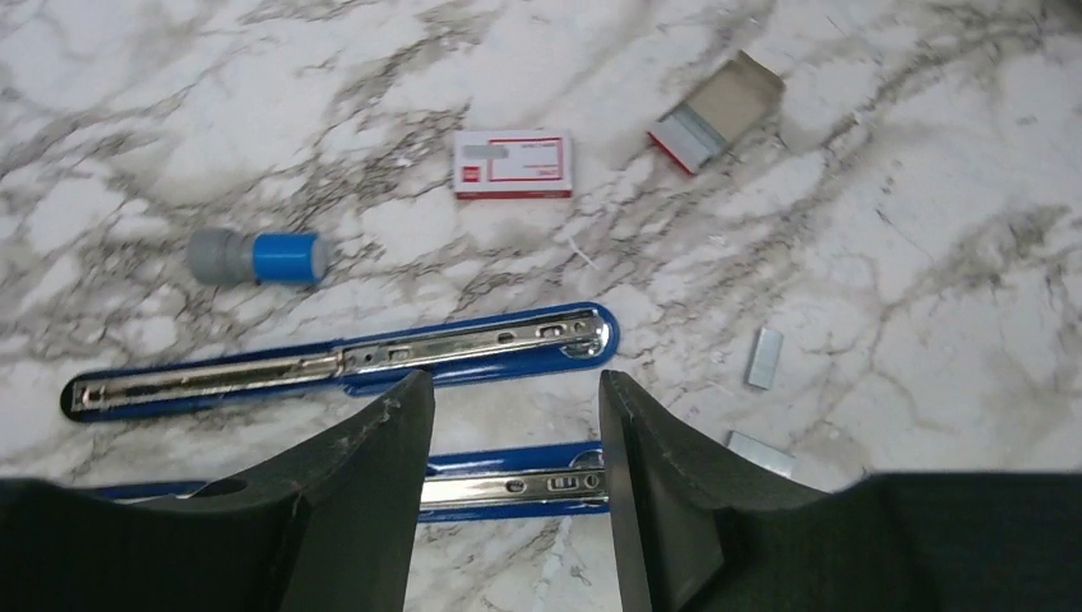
> How wide is the blue-capped cylinder, for grasping purposes? Roughly is fine. Tell me briefly.
Just about 1 inch.
> what depth is the blue-capped cylinder at
Roughly is fine. Tell me briefly.
Somewhere near 11 inches.
> Estimate depth: the small carton at column 512, row 162. Roughly is fine. Tell me briefly.
13 inches from the camera.
> What's the overall length of the small carton at column 512, row 162? Roughly is fine. Tell me briefly.
Approximately 3 inches.
